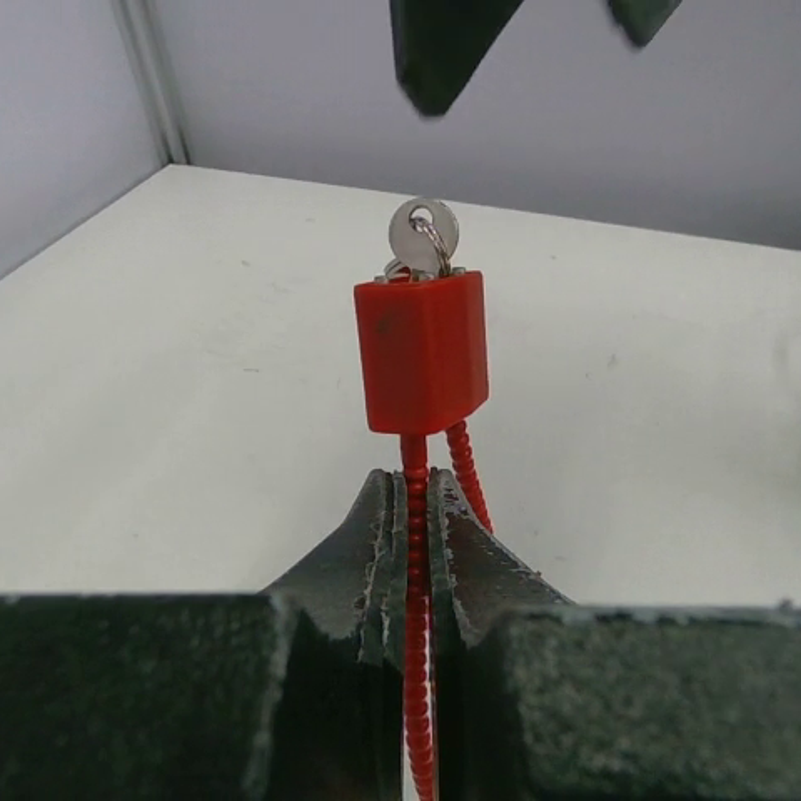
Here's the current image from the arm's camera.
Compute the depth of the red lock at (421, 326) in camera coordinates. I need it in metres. 0.126 m
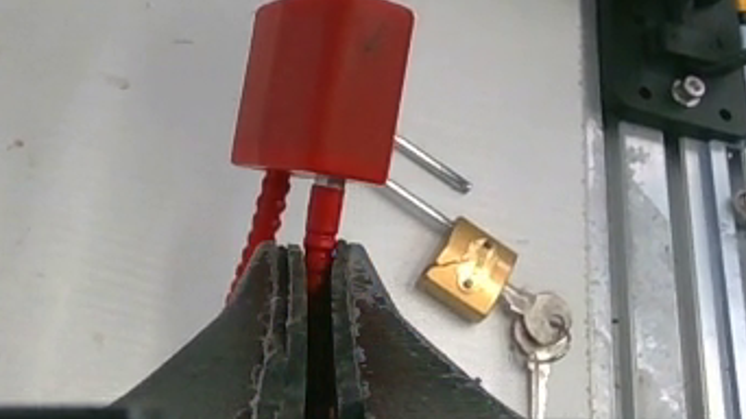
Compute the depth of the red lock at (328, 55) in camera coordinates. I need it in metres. 0.134 m
